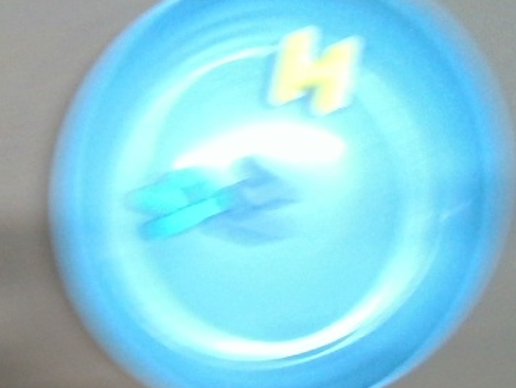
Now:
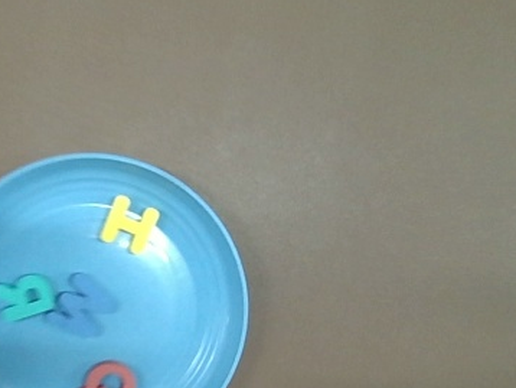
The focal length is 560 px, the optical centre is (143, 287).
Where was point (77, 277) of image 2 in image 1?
[244, 162]
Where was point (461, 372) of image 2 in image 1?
out of view
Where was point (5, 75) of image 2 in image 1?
out of view
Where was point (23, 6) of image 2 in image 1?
out of view
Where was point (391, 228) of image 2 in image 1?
out of view
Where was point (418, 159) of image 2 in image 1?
out of view
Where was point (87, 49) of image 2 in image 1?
out of view
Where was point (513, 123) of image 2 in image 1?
out of view
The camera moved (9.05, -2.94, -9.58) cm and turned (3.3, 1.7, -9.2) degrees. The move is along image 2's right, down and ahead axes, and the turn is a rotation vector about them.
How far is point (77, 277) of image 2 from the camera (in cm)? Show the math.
Same point in image 1: (244, 162)
Lens distortion: small
Without the rotation = (244, 162) rotated by (-3.3, -1.7, 9.2) degrees = (242, 212)
Shift in x = 242 - 77 = 165 px
Pixels from centre = 242 - 143 = 99 px
Depth = (focal length * move right - pixels from centre * move ahead) / shift = (560 * 9.05 - 99 * (-9.58)) / 165 = (5068 - (-948.42)) / 165 = 6016.42 / 165 = 36.5 cm
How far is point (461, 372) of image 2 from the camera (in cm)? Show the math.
Same point in image 1: out of view, so can't triangulate
Depth: about 39.8 cm
